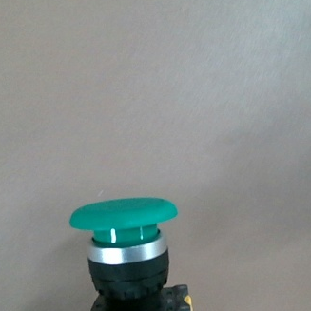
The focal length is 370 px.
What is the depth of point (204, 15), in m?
0.227
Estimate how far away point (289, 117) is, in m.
0.236
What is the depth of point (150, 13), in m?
0.227
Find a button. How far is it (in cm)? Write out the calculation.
Pixel: (123, 215)
Opposite edges: (72, 226), (168, 219)
Apparent span = √((168 − 72)² + (226 − 219)²) = 96 px
Actual span ≈ 3.3 cm
Depth = focal length × actual span ÷ apparent span = 370 × 3.3 ÷ 96 = 12.7 cm
